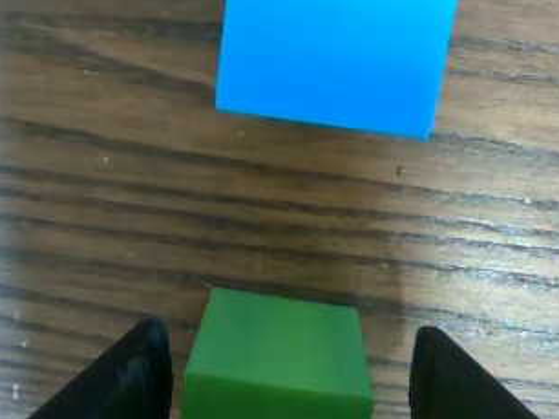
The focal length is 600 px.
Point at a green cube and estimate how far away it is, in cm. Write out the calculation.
Location: (274, 383)
Edges: (182, 388), (371, 410)
Apparent size = sqrt((371 - 182)^2 + (410 - 388)^2) = 190 px
Actual size: about 2.5 cm
Depth = focal length * actual size / apparent size = 600 * 2.5 / 190 = 7.9 cm
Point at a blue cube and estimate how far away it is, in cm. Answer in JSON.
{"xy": [342, 4], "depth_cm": 7.0}
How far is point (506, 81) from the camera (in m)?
0.097
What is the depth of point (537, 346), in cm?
10.7
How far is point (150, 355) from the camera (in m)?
0.080
